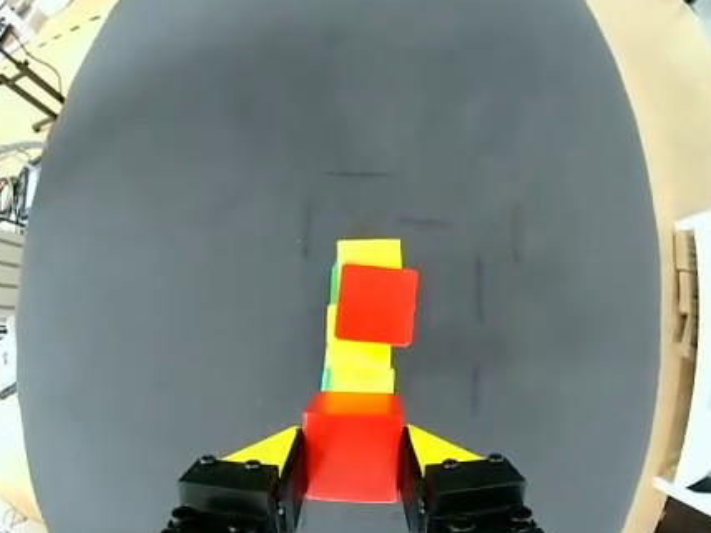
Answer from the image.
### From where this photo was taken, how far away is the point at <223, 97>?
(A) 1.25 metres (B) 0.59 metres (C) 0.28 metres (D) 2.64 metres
C

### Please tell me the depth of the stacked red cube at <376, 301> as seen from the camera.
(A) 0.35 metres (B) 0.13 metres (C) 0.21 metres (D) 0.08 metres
B

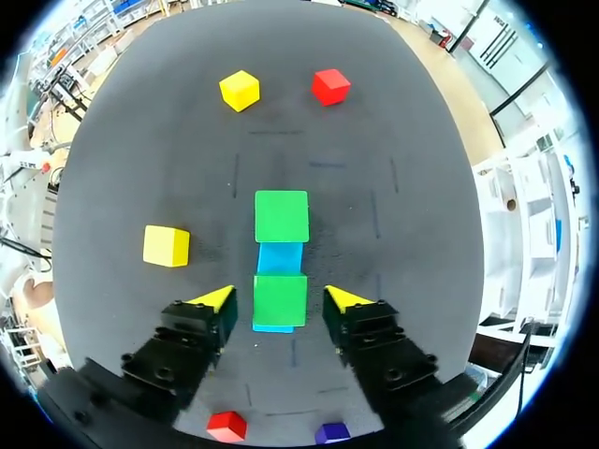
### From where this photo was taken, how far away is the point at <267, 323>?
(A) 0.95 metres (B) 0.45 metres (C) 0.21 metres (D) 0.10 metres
D

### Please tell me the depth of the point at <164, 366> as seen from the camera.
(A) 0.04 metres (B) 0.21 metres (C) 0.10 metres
A

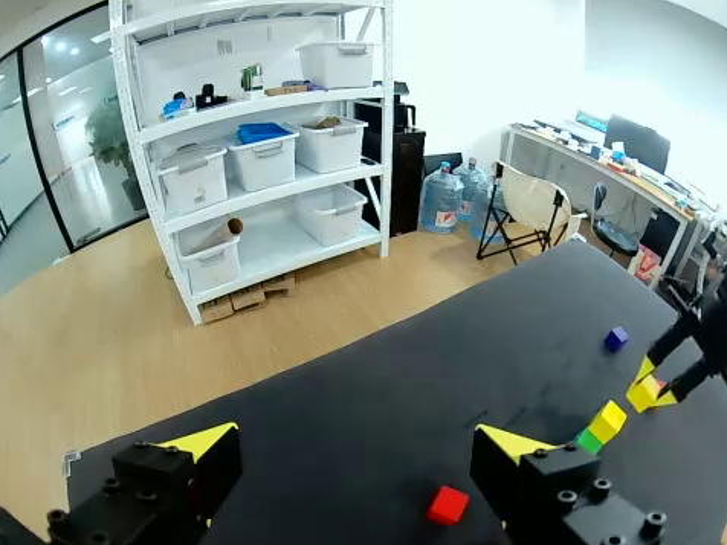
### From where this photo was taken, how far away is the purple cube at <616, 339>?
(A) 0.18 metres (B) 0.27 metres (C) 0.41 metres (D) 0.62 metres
C

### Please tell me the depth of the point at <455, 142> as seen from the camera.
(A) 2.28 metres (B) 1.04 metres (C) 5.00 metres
A

